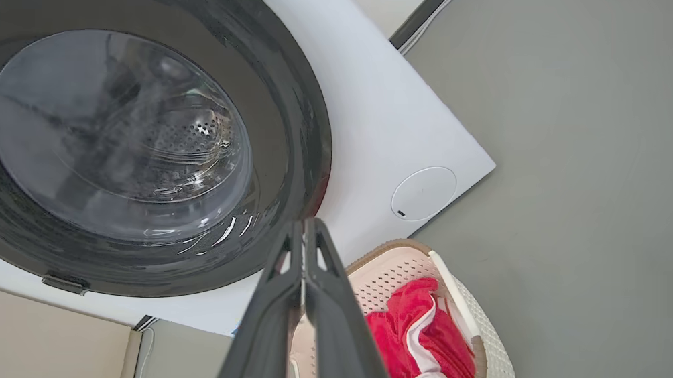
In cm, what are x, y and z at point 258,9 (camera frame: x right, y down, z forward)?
(-7.1, -16.4, 28.9)

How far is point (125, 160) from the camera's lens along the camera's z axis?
1.420 ft

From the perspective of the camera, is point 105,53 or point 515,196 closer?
point 105,53

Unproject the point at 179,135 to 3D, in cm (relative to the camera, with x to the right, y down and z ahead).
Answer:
(-21.2, -7.2, 42.6)

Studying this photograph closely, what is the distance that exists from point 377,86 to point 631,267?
36.0 cm

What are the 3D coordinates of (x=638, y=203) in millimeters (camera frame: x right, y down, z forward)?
(366, 17, 431)

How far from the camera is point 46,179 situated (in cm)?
39.3

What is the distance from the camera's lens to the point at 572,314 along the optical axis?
430 millimetres

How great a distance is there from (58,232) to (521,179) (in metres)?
0.70

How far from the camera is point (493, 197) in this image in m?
0.57

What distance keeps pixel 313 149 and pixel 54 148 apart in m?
0.34

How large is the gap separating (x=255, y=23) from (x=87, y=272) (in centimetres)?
44.8

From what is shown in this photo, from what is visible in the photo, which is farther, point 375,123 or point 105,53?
point 375,123

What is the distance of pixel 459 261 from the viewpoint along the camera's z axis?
0.56 metres

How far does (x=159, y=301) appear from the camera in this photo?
58.9 cm

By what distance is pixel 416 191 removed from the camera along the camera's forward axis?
1.795ft

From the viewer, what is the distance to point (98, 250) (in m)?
0.46

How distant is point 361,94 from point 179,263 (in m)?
0.38

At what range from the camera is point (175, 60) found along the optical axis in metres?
0.35

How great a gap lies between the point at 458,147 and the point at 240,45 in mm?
348
